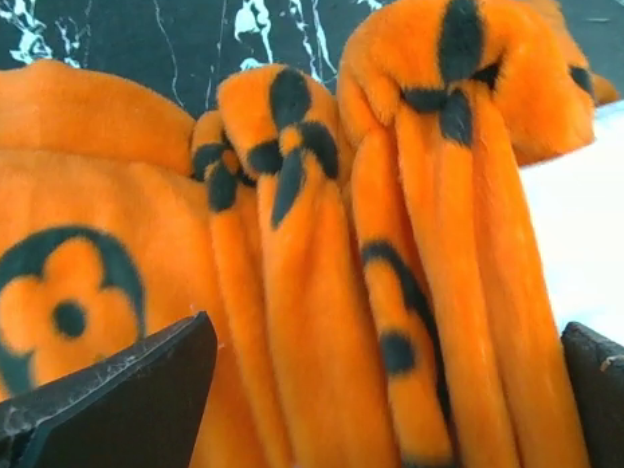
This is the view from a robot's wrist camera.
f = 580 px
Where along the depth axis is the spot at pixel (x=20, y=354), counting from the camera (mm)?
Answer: About 159 mm.
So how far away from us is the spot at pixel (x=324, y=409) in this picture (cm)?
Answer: About 14.2 cm.
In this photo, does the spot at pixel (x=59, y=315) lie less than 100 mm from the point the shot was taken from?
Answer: No.
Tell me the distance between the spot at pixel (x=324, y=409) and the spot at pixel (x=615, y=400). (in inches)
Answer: About 2.7 in.
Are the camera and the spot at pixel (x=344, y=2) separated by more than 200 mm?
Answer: Yes.
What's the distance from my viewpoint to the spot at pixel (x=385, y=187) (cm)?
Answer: About 15.1 cm.
